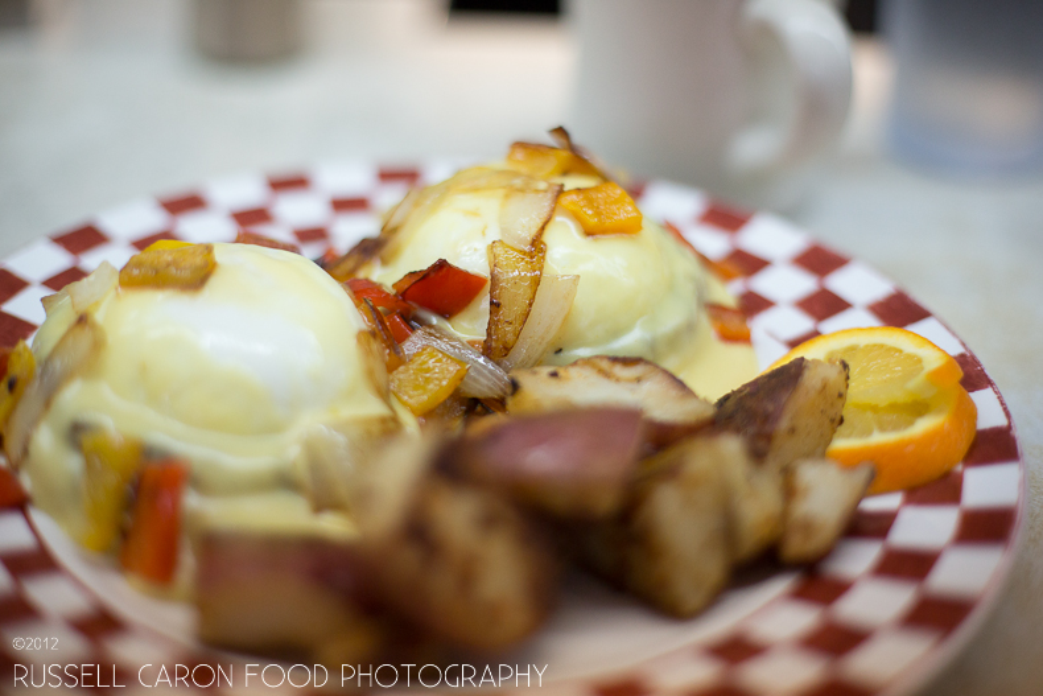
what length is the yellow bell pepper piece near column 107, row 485 Approximately 2.5 centimetres.
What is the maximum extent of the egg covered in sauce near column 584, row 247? It measures roughly 10.0 centimetres.
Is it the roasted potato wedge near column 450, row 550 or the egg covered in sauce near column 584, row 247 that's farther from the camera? The egg covered in sauce is further away.
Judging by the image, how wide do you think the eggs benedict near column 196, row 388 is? 8.3 centimetres
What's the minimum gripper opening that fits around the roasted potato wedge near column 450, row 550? Roughly 2.9 centimetres.
